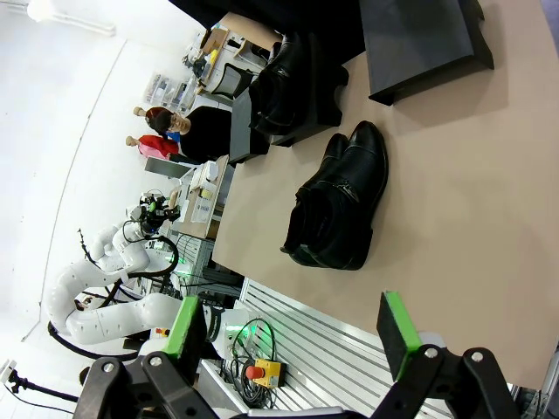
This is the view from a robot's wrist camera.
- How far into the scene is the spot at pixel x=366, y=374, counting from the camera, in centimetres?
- 57.8 cm.
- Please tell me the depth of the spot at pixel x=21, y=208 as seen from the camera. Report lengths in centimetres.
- 374.1 cm.
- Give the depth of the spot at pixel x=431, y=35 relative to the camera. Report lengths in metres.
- 0.376 m.
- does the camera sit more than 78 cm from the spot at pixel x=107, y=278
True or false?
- True.
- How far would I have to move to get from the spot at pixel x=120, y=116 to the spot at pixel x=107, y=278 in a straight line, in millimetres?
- 4742 mm.
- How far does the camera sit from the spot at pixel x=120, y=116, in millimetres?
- 4788 mm.
